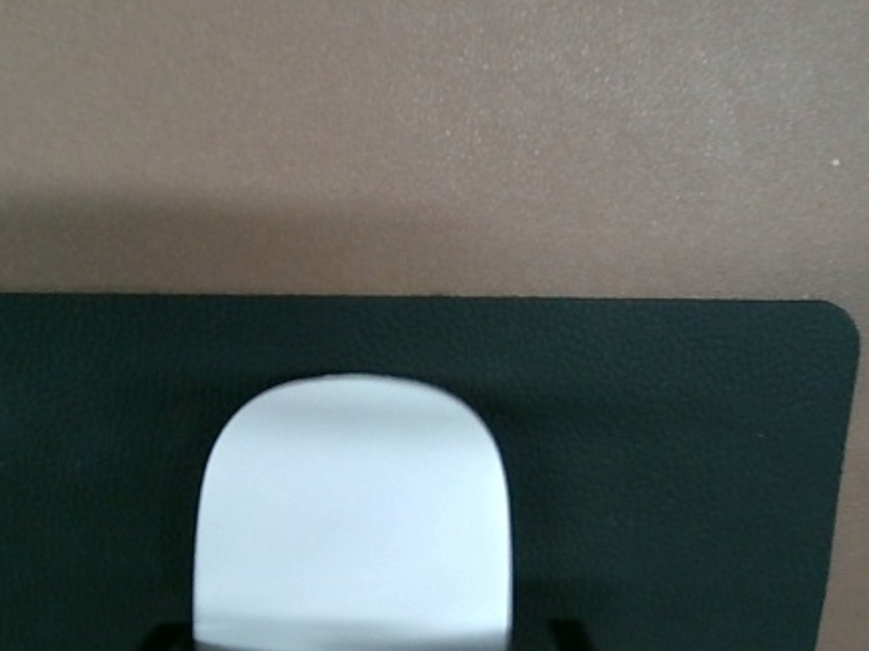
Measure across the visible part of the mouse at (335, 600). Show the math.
Physical size ≈ 5.8 cm
Edges: (195, 600), (509, 600)
Size in the image = 509 - 195 = 314 px
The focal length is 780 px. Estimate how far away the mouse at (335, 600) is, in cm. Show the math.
Distance from the camera = focal length × physical size / size in the image = 780 × 5.8 / 314 = 14.4 cm
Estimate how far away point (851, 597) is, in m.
0.17
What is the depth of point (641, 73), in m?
0.14
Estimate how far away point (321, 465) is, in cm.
14.2
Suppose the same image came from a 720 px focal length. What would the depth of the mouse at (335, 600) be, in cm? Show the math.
Distance from the camera = focal length × physical size / size in the image = 720 × 5.8 / 314 = 13.3 cm
